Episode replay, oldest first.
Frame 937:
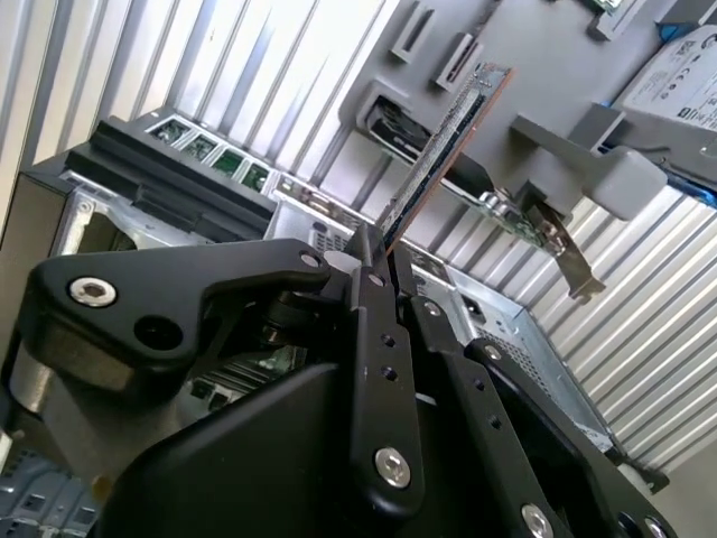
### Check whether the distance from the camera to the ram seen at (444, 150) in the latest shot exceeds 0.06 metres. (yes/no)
Yes

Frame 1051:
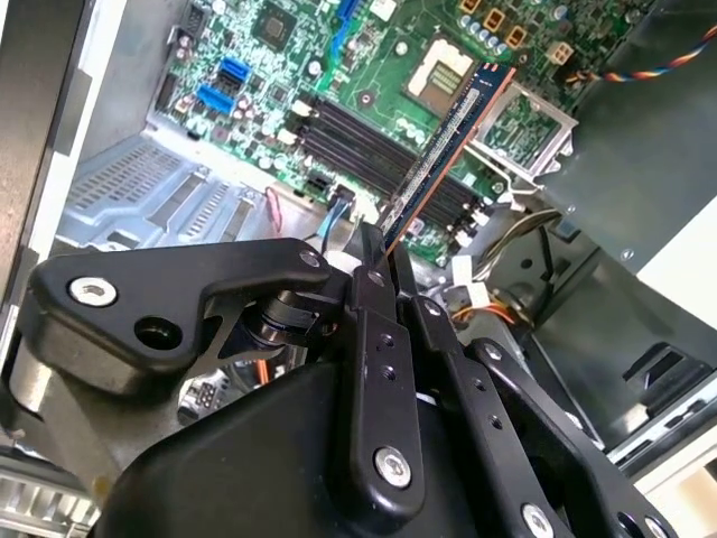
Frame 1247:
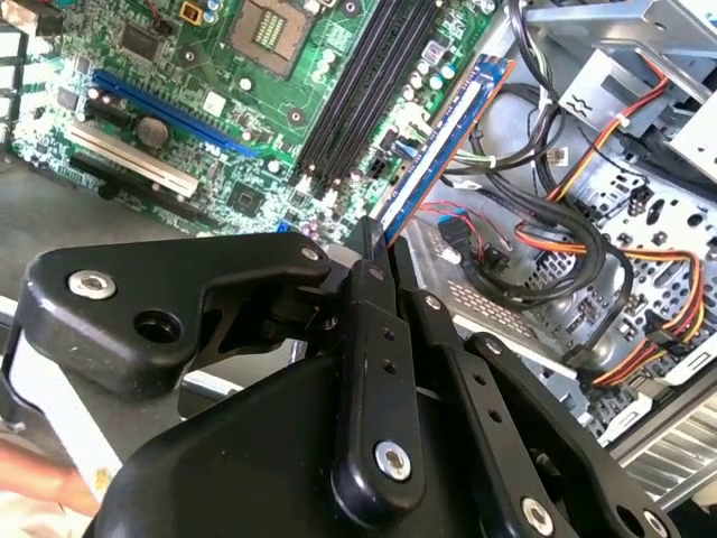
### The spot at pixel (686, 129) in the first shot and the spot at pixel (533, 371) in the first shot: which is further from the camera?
I'd go with the spot at pixel (533, 371) in the first shot.

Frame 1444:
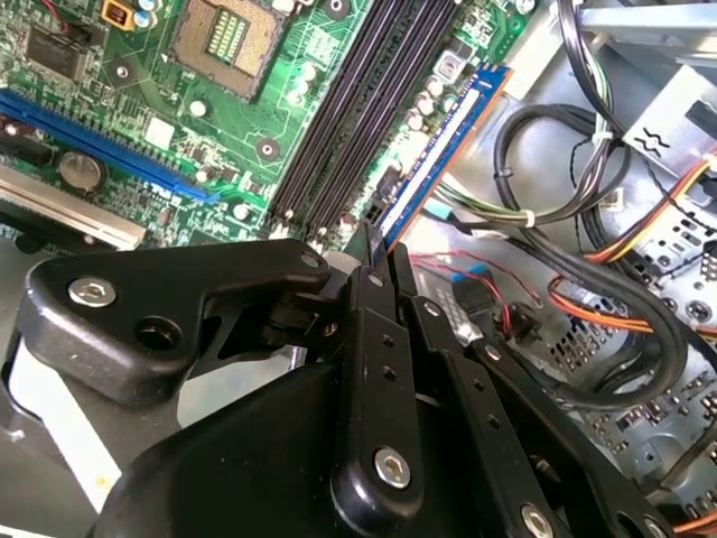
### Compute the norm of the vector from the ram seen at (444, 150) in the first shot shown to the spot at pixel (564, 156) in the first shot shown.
roughly 0.156 metres

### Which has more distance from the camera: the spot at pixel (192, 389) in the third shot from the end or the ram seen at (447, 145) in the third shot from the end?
Probably the spot at pixel (192, 389) in the third shot from the end.

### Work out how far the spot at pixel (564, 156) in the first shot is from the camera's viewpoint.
Maybe 0.256 metres.

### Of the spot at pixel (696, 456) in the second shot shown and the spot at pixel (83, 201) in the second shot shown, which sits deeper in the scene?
Farther: the spot at pixel (696, 456) in the second shot shown

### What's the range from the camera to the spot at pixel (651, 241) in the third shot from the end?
It's 0.212 metres away.

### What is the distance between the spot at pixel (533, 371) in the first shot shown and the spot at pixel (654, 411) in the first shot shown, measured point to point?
Looks like 0.270 metres.

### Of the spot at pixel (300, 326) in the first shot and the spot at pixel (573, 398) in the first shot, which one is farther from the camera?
Farther: the spot at pixel (573, 398) in the first shot

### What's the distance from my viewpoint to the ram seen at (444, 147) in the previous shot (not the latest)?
0.149 metres from the camera.

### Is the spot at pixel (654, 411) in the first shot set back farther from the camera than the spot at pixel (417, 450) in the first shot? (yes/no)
Yes

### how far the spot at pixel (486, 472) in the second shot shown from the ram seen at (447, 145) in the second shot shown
About 0.098 metres apart.

